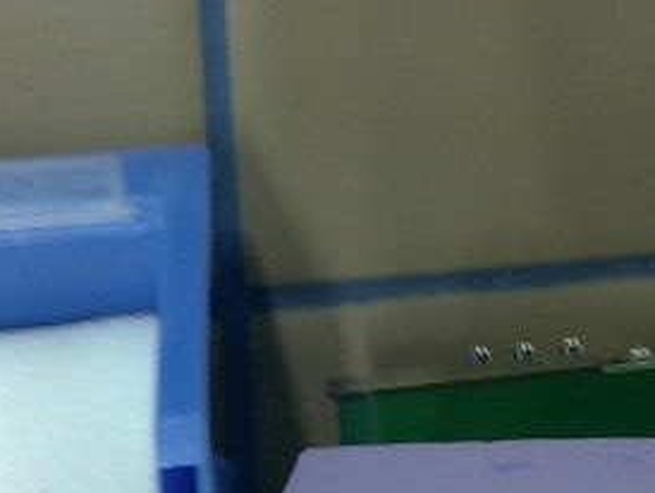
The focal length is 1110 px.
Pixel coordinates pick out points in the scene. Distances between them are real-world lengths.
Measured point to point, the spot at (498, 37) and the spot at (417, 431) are 6.8 inches apart.
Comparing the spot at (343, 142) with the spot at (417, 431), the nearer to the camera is the spot at (417, 431).
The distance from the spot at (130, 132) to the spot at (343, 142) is 3.0 inches.
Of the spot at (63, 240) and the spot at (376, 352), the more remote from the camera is the spot at (376, 352).
